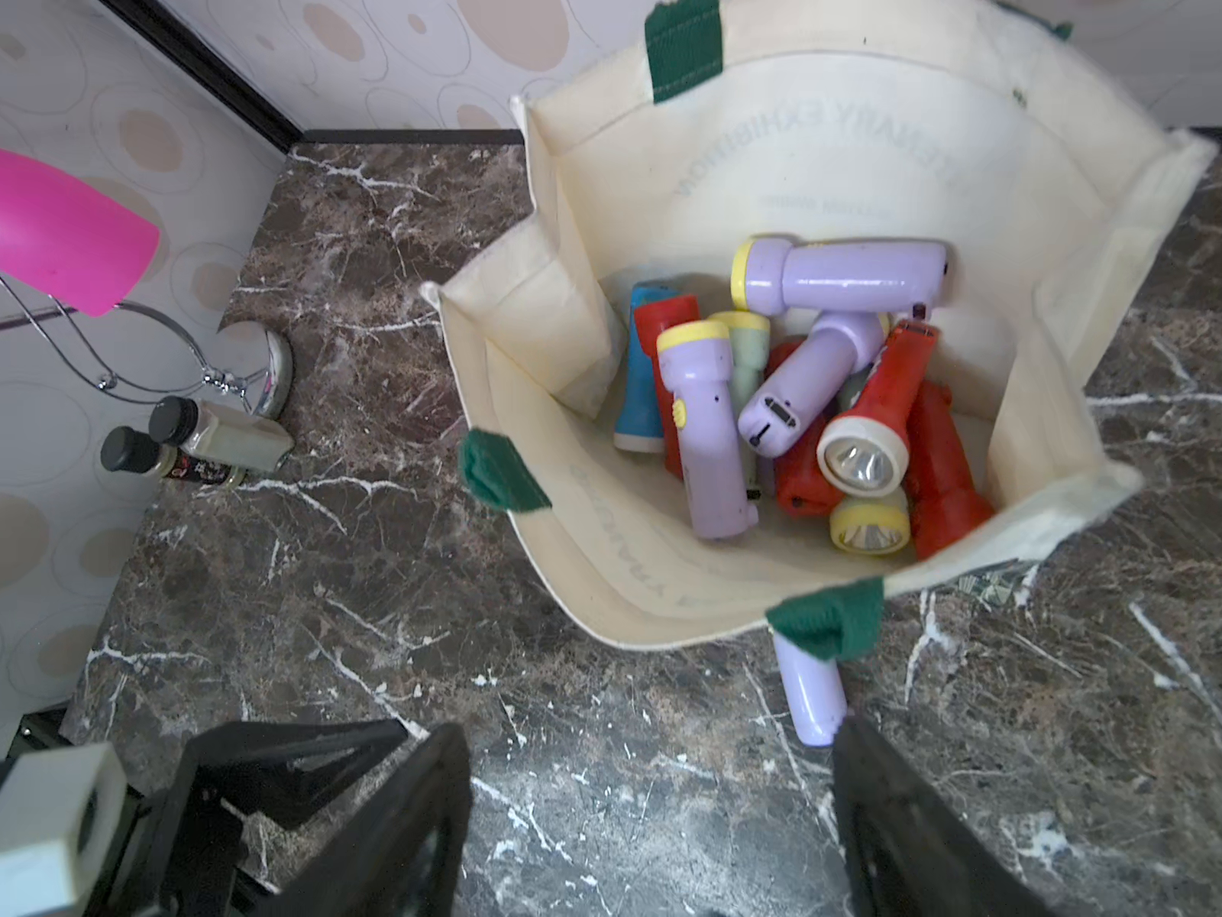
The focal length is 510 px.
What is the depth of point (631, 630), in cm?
19.0
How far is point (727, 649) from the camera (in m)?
0.377
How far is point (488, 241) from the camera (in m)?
0.533
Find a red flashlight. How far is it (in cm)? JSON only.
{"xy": [654, 316], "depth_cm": 34.3}
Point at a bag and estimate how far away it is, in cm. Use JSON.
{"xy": [832, 119], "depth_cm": 25.5}
